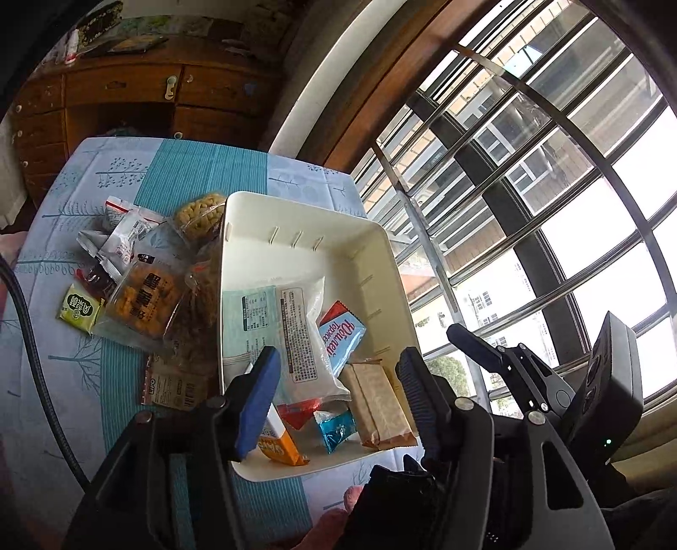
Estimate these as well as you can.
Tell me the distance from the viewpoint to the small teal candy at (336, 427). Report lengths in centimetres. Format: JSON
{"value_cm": 27.0}
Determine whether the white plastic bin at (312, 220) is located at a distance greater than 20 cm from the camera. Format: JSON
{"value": true}
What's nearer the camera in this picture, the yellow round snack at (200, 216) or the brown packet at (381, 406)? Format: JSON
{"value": "brown packet"}
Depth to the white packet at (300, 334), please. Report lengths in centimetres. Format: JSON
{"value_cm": 26.6}
